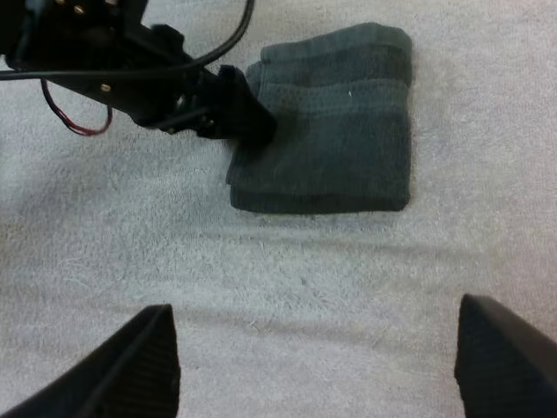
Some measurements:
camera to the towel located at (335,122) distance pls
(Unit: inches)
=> 17.7 inches
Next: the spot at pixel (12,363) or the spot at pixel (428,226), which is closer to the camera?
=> the spot at pixel (428,226)
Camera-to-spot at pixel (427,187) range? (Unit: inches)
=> 16.5 inches
